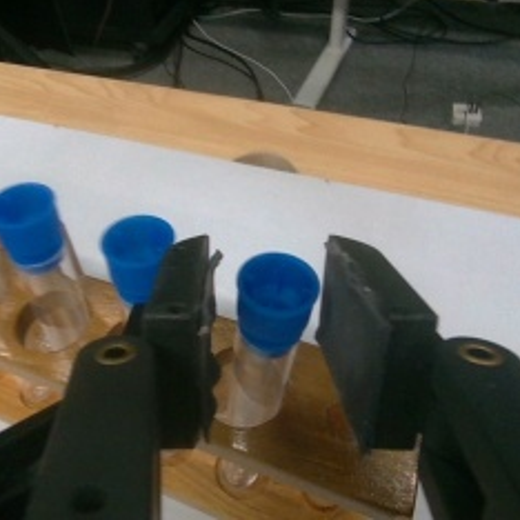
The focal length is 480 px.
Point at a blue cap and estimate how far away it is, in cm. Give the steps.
Pixel: (276, 281)
Opposite edges: (278, 254), (278, 354)
Span in pixels = 354 - 254 = 100 px
True span: about 1.8 cm
Depth = focal length * true span / span in pixels = 480 * 1.8 / 100 = 8.6 cm
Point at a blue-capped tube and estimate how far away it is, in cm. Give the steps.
Pixel: (25, 221)
Opposite edges: (18, 273), (73, 257)
Span in pixels = sqrt((73 - 18)^2 + (273 - 257)^2) = 57 px
True span: about 1.4 cm
Depth = focal length * true span / span in pixels = 480 * 1.4 / 57 = 11.8 cm
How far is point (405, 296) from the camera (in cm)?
7.4
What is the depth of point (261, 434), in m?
0.12
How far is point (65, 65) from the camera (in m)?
1.49
